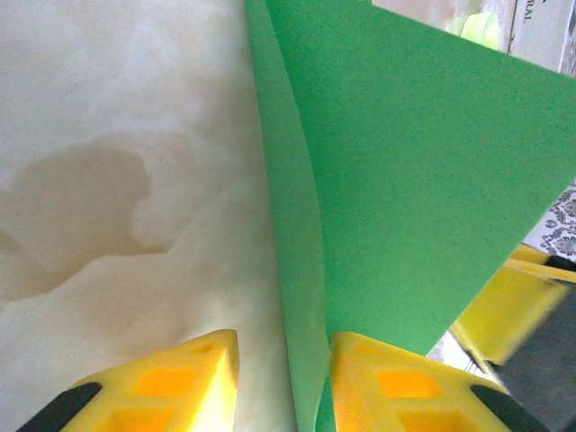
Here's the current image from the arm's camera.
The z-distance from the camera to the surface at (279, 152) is 4.0 in.
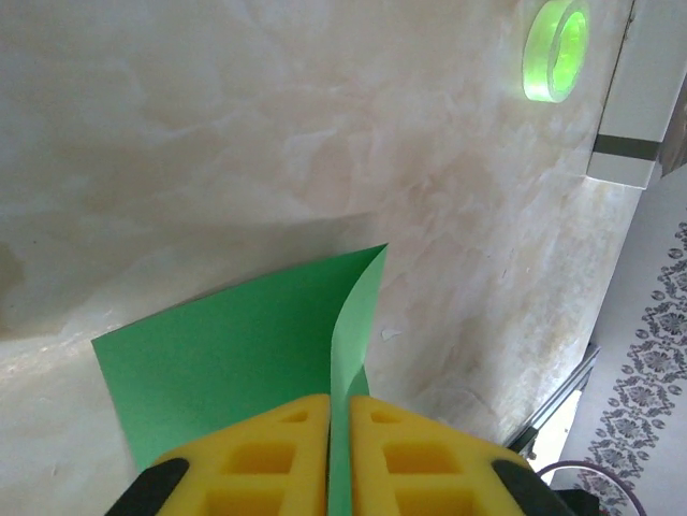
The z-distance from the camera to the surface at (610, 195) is 15.2 in.
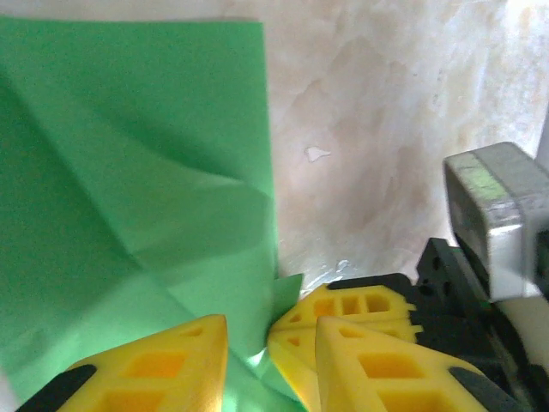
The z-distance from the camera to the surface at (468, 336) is 5.0 in.
